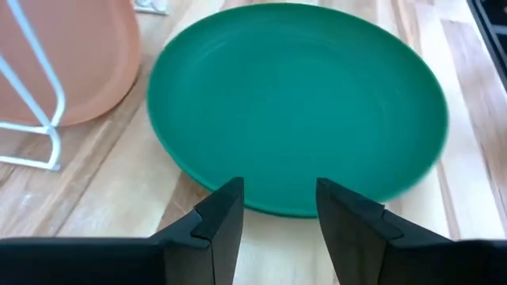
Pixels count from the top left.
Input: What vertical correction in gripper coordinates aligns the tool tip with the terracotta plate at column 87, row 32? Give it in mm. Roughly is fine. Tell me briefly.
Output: Shift 75 millimetres up.
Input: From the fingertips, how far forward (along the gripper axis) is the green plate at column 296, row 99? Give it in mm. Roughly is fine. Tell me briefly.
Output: About 167 millimetres.
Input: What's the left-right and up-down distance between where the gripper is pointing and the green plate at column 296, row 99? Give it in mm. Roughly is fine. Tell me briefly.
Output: Correction is 31 millimetres to the right and 9 millimetres up.
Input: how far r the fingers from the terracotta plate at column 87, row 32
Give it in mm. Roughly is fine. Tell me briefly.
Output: Something like 264 millimetres.
